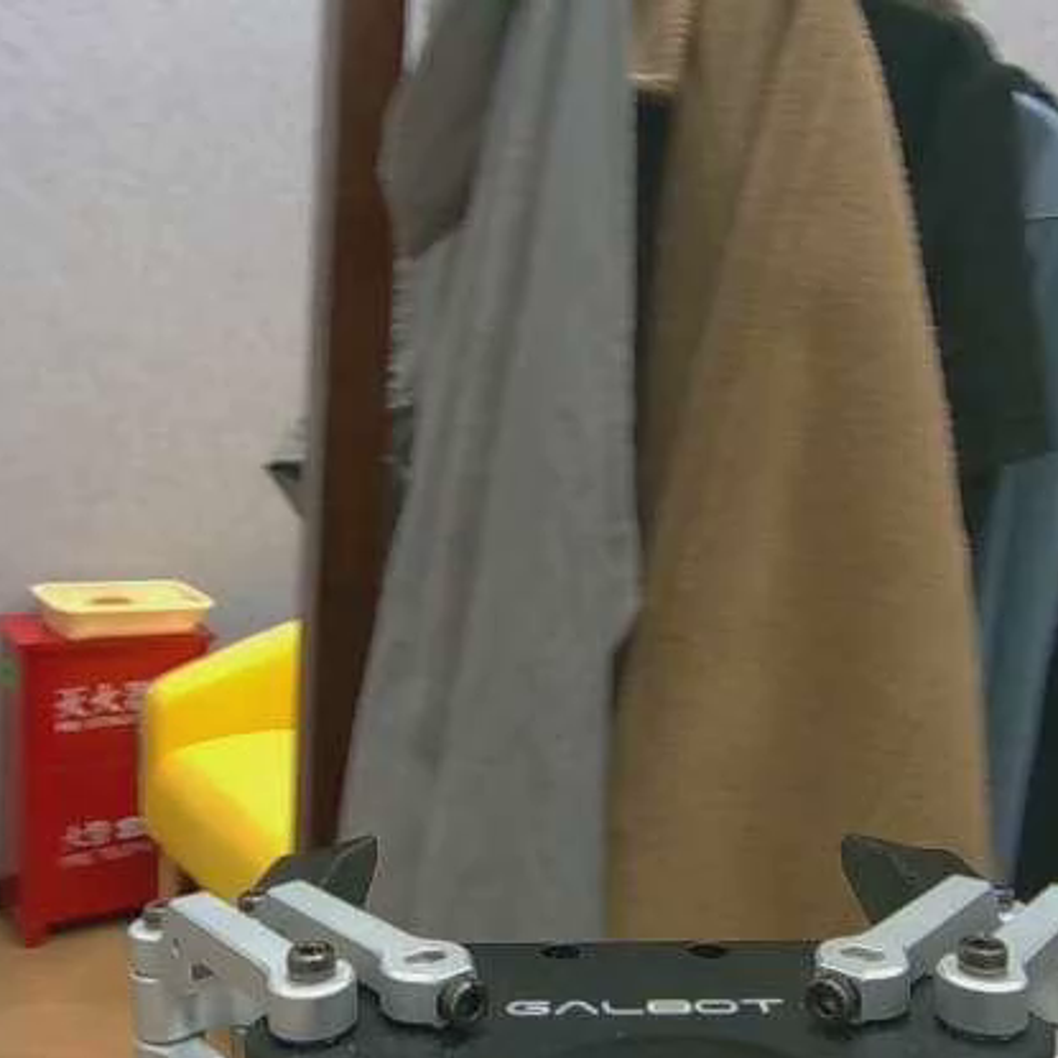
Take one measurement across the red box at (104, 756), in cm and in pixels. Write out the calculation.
Actual size ≈ 52.8 cm
Edge pixels: (104, 641), (104, 916)
Size in the image = 916 - 641 = 275 px
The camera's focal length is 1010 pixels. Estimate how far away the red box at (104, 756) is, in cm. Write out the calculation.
Depth = focal length × actual size / size in the image = 1010 × 52.8 / 275 = 193.9 cm
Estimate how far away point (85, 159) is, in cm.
181.2
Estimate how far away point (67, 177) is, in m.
1.801
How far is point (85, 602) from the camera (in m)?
1.824
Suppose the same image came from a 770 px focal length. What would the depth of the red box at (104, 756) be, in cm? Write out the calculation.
Depth = focal length × actual size / size in the image = 770 × 52.8 / 275 = 147.8 cm
